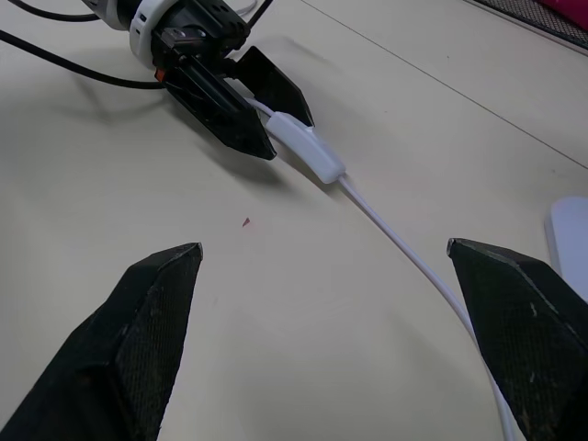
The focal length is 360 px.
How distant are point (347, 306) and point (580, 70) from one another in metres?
0.366

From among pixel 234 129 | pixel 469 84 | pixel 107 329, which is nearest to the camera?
pixel 107 329

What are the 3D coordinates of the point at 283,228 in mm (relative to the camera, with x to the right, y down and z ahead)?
(-3, 5, 222)

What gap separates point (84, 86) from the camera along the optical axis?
28.2 cm

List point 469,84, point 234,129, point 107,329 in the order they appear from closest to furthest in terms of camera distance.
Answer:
point 107,329
point 234,129
point 469,84

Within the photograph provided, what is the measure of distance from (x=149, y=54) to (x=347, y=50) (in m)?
0.202

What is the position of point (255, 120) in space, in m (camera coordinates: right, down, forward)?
(-0.020, -0.059, 0.213)

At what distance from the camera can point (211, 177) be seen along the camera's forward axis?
0.240 m

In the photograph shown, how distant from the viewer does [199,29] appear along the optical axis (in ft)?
0.719

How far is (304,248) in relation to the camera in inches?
8.43

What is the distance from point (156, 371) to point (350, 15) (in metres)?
0.422

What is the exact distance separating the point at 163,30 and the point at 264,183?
10.8 centimetres

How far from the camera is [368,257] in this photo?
213 millimetres

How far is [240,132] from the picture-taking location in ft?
0.714

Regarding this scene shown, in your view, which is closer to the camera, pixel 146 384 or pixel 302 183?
pixel 146 384

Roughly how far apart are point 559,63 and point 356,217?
12.29 inches

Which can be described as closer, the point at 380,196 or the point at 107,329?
the point at 107,329

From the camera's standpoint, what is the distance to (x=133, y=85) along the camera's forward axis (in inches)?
11.11

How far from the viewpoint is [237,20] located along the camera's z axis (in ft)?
0.775

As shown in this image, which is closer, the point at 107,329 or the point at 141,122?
the point at 107,329

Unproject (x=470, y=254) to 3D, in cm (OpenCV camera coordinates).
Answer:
(4.6, 0.9, 9.2)

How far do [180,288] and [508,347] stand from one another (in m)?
0.073

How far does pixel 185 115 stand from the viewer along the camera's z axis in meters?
0.273
